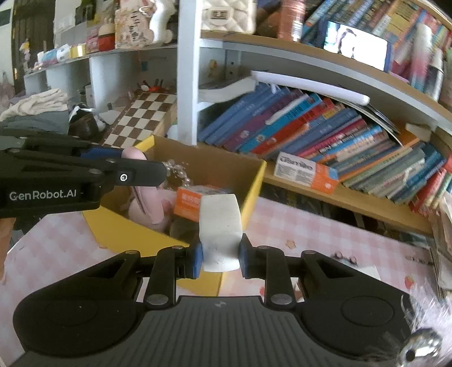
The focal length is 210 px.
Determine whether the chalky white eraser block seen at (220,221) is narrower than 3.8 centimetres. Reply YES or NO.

YES.

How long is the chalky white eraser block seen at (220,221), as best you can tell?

5.5 centimetres.

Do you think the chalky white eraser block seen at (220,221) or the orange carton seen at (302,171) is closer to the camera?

The chalky white eraser block.

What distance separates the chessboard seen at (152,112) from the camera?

48.3 centimetres.

